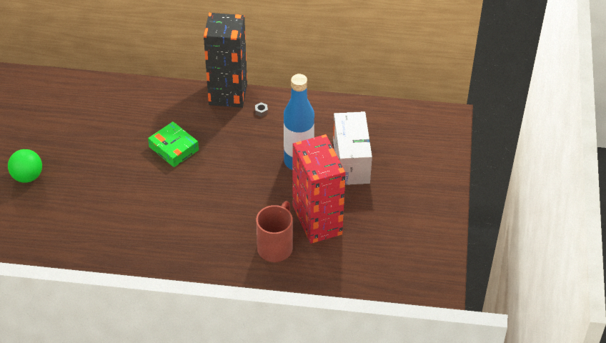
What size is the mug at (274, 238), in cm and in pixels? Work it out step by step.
Actual size ≈ 10.7 cm
Edge pixels: (273, 205), (275, 261)
Apparent size = √((275 − 273)² + (261 − 205)²) = 56 px
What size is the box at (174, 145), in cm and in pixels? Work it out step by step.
Actual size ≈ 8.5 cm
Edge pixels: (158, 131), (189, 157)
Apparent size = √((189 − 158)² + (157 − 131)²) = 40 px
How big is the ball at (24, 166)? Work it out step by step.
Actual size ≈ 6.5 cm
Edge pixels: (8, 166), (41, 166)
Apparent size = 41 − 8 = 33 px
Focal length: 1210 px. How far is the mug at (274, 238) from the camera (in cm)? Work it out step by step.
Distance = focal length × actual size / apparent size = 1210 × 10.7 / 56 = 231.2 cm
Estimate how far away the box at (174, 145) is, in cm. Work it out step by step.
Distance = focal length × actual size / apparent size = 1210 × 8.5 / 40 = 257.1 cm
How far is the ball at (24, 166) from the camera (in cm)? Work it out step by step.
Distance = focal length × actual size / apparent size = 1210 × 6.5 / 33 = 238.3 cm
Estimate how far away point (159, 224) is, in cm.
235.7
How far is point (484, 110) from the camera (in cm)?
365.6
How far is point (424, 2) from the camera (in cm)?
276.5
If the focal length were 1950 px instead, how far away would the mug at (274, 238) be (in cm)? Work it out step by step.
Distance = focal length × actual size / apparent size = 1950 × 10.7 / 56 = 372.6 cm
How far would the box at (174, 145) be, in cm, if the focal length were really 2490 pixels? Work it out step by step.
Distance = focal length × actual size / apparent size = 2490 × 8.5 / 40 = 529.1 cm
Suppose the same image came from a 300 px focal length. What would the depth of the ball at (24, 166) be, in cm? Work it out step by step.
Distance = focal length × actual size / apparent size = 300 × 6.5 / 33 = 59.1 cm
